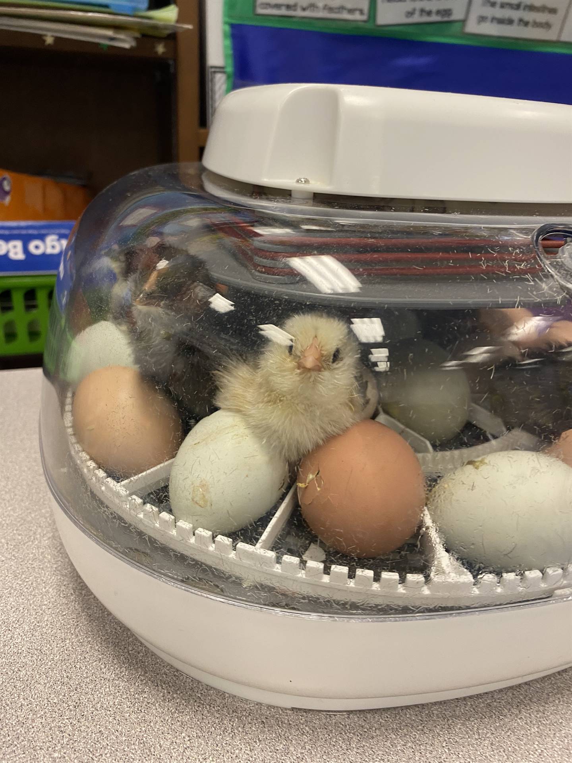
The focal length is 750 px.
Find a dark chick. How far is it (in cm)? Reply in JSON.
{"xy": [178, 332], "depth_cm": 31.0}
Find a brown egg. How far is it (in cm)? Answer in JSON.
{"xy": [362, 490], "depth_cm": 27.7}
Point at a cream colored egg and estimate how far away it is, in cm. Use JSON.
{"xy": [225, 475], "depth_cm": 28.5}
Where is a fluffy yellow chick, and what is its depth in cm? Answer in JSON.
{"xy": [300, 386], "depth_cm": 28.4}
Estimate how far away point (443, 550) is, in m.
0.285
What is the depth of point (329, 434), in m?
0.285
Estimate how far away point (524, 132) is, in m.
0.316
